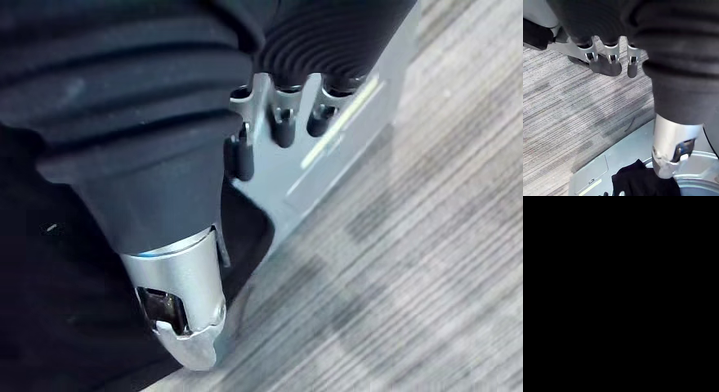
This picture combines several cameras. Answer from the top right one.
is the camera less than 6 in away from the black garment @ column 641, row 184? no
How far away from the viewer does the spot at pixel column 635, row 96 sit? about 19.6 in
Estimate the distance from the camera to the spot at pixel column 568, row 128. about 18.3 in
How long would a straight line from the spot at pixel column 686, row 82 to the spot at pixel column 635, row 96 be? about 17.8 in
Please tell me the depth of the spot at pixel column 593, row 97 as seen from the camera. about 18.2 in
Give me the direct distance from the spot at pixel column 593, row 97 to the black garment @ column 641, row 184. about 12.3 in
